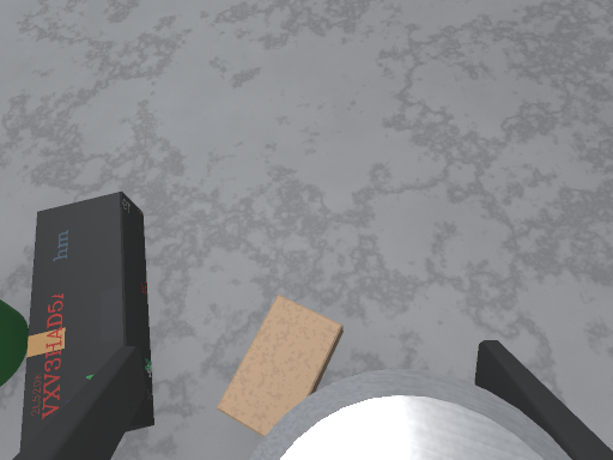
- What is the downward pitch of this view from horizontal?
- 65°
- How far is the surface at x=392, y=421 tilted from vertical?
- 90°
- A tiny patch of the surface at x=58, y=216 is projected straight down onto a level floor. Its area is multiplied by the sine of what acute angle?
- 90°
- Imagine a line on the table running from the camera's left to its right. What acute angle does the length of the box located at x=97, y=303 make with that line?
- 78°
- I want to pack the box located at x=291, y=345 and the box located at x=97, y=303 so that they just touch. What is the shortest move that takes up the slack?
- 33 millimetres
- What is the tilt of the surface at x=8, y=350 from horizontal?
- 80°
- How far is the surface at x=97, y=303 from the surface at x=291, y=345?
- 88 millimetres
